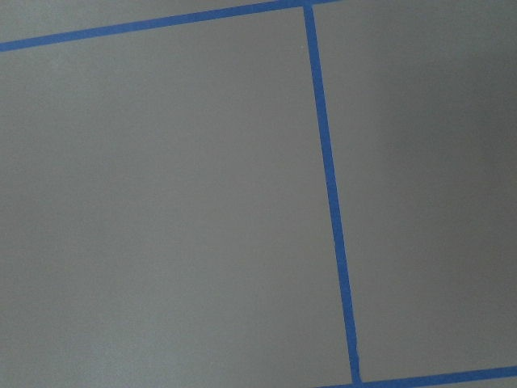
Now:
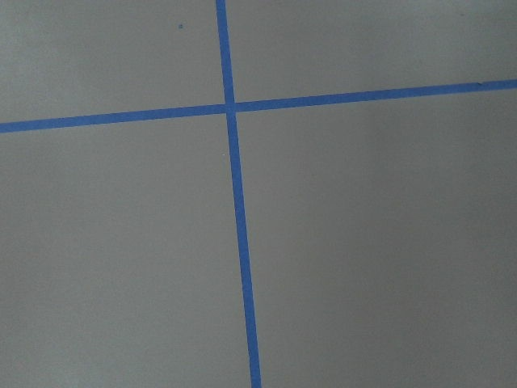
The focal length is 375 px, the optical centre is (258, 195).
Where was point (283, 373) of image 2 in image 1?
[367, 261]
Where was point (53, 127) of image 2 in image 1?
[137, 31]
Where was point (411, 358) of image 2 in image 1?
[499, 245]
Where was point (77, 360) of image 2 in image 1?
[168, 250]
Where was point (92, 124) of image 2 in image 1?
[173, 27]
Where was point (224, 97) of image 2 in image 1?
out of view
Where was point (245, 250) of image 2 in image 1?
[325, 141]
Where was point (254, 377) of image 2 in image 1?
[338, 265]
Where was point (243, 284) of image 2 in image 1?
[325, 175]
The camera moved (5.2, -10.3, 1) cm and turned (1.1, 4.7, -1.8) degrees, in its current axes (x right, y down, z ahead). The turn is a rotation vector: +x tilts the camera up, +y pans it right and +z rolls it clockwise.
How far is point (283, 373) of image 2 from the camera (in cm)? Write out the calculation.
Match in image 1: (367, 261)
Lens distortion: small
With the camera's turn undone = (367, 261) rotated by (-1.1, -4.7, 1.8) degrees = (332, 270)
Shift in y = 270 − 373 = -103 px
Pixels from centre = 270 − 195 = 75 px
Depth = (focal length × move down − pixels from centre × move ahead) / shift = (375 × (-10.3) − 75 × 1) / (-103) = (-3862.5 − 75) / (-103) = -3937.5 / (-103) = 38.2 cm
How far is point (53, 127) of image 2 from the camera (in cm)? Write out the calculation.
Match in image 1: (137, 31)
Lens distortion: small
With the camera's turn undone = (137, 31) rotated by (-1.1, -4.7, 1.8) degrees = (109, 30)
Shift in y = 30 − 127 = -97 px
Pixels from centre = 30 − 195 = -165 px
Depth = (focal length × move down − pixels from centre × move ahead) / shift = (375 × (-10.3) − (-165) × 1) / (-97) = (-3862.5 − (-165)) / (-97) = -3697.5 / (-97) = 38.1 cm
